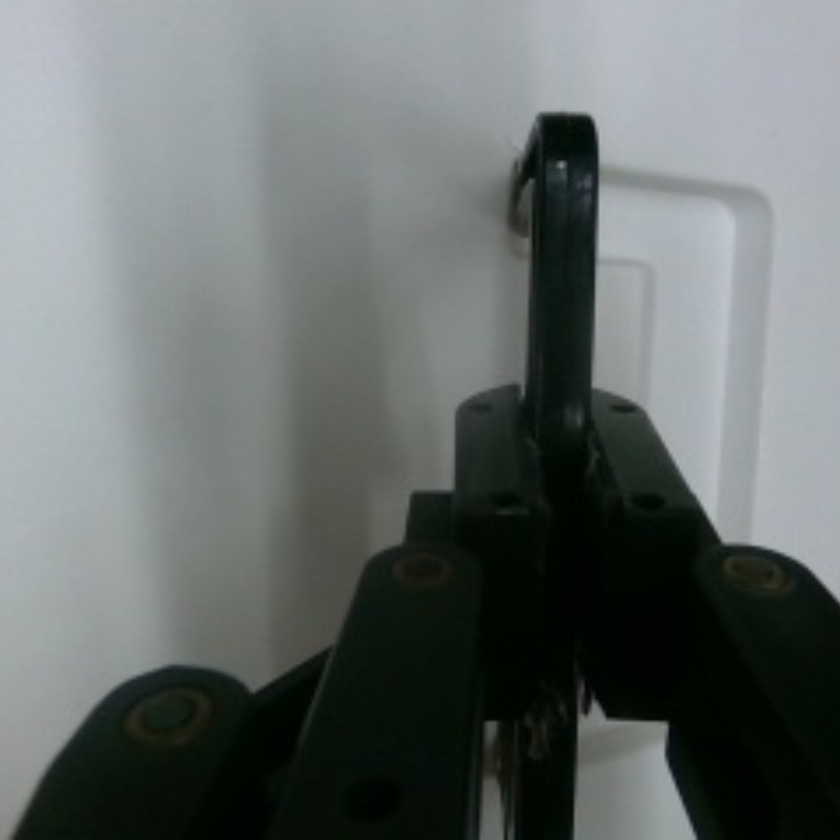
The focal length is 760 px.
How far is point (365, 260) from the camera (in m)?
0.173
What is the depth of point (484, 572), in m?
0.078
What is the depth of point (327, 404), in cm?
17.5
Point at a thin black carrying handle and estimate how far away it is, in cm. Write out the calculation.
Position in the image: (558, 159)
Edges: (554, 113), (554, 460)
Size in the image = 460 − 113 = 347 px
True size ≈ 4.1 cm
Distance = focal length × true size / size in the image = 760 × 4.1 / 347 = 9.0 cm
